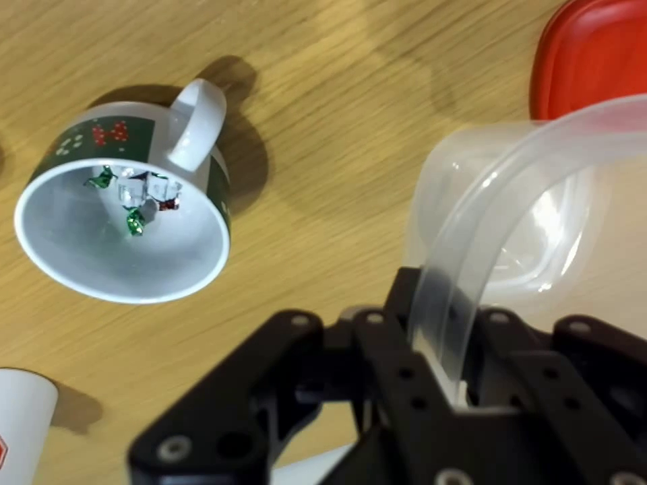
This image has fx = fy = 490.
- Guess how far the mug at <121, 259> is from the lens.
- roughly 347 millimeters
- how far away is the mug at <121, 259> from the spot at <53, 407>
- roughly 305 millimeters
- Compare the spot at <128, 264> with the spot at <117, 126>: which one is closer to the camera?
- the spot at <117, 126>
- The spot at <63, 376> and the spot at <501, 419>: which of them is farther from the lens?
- the spot at <63, 376>
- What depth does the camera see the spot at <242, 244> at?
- roughly 430 millimeters
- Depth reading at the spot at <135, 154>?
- roughly 261 millimeters
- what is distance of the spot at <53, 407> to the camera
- roughly 547 millimeters
